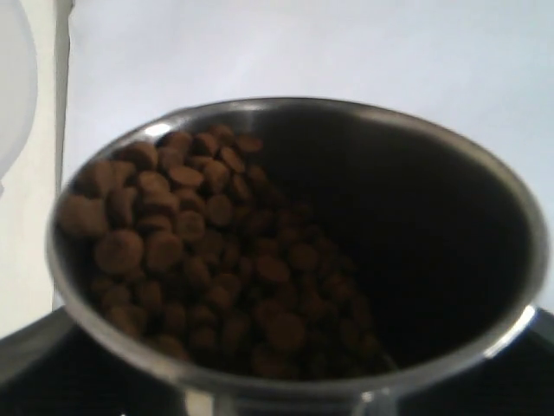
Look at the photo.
[request] What distance separates the spot at pixel (289, 123) from the camera? Answer in a sentence.
[reply] The camera is 0.121 metres from the spot at pixel (289, 123).
[request] Depth to the spot at pixel (28, 214), please. Answer in a sentence.
[reply] It's 0.356 metres away.
[request] distance from camera to the spot at pixel (59, 90)? Tell me briefly.
[reply] 0.374 metres.
[request] The spot at pixel (89, 74) vs the spot at pixel (424, 36): is the first one nearer the camera?
[reply] no
[request] Which one's nearer, the spot at pixel (246, 116) or the spot at pixel (494, 50)? Answer in a sentence.
[reply] The spot at pixel (246, 116) sits closer.
